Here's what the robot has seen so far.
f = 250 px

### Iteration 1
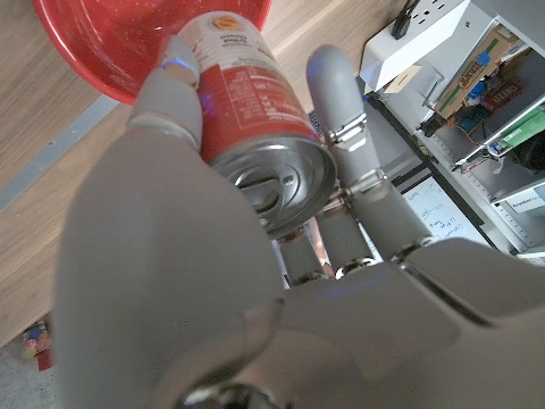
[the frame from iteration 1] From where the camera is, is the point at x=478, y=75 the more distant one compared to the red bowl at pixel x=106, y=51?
yes
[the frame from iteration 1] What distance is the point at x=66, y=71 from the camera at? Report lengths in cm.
21 centimeters

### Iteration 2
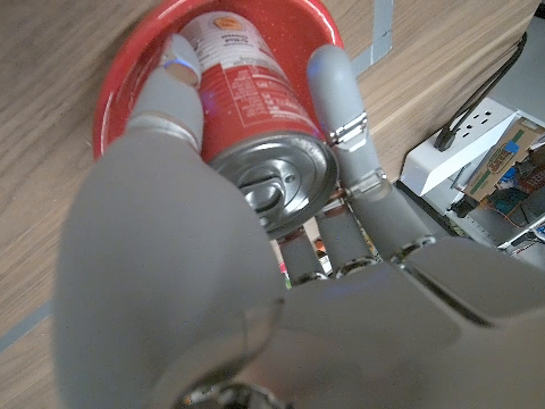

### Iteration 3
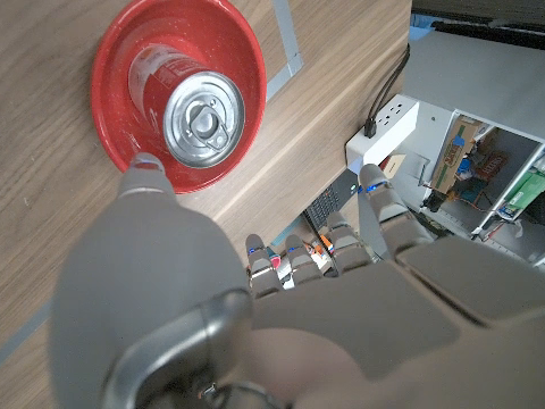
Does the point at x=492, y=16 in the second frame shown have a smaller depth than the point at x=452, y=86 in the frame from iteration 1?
yes
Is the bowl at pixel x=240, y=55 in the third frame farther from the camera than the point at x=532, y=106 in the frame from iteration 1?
no
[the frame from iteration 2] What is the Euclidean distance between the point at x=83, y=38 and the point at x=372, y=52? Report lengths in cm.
23 centimeters
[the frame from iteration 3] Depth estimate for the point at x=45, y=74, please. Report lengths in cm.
19 centimeters
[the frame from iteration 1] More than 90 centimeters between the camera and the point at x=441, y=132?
yes
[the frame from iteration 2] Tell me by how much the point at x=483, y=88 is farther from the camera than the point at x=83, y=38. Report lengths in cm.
23 centimeters
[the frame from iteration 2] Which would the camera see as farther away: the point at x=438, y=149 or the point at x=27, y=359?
the point at x=438, y=149
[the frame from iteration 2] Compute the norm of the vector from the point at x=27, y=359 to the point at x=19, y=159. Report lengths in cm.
28 centimeters
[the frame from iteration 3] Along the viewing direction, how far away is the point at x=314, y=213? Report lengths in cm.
82 centimeters
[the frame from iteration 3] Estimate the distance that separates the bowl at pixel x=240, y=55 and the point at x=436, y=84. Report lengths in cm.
157 centimeters
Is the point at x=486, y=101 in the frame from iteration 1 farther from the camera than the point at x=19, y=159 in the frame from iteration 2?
yes
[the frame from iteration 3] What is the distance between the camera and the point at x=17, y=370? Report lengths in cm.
30 centimeters
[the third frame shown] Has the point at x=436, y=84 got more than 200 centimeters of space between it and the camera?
no
